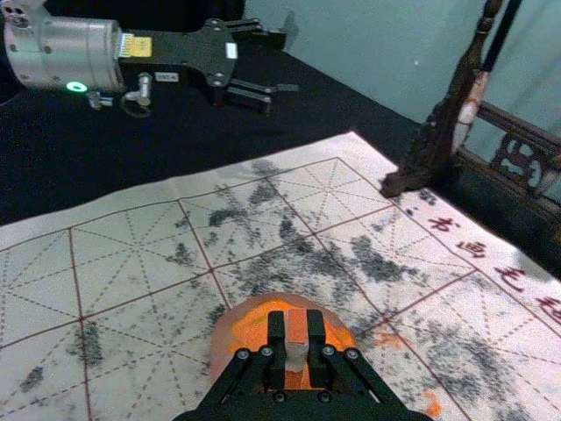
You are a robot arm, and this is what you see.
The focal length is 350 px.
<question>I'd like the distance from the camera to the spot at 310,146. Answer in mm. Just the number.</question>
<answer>435</answer>
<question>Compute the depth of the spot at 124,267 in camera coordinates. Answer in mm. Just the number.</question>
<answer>281</answer>
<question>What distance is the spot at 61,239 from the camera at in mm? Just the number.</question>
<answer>300</answer>
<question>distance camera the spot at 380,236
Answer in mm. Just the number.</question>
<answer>316</answer>
